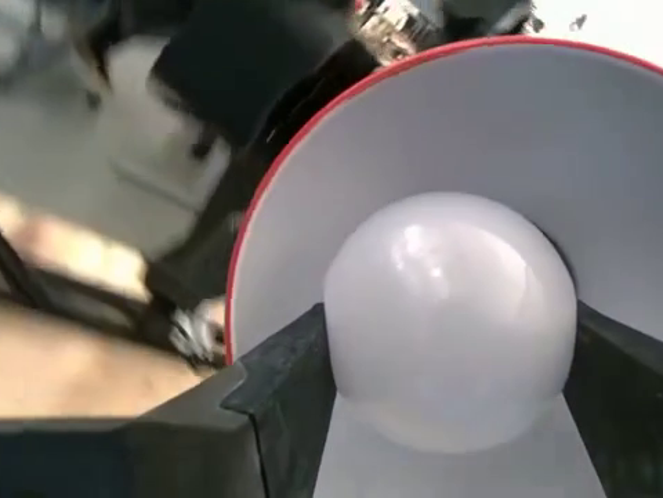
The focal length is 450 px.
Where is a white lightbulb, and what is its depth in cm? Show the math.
Location: (452, 302)
Edges: (450, 194), (450, 451)
Size in the image = 451 − 194 = 257 px
Physical size ≈ 5.6 cm
Depth = focal length × physical size ÷ size in the image = 450 × 5.6 ÷ 257 = 9.8 cm
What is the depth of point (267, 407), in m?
0.063
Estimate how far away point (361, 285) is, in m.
0.096
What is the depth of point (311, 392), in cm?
8.3
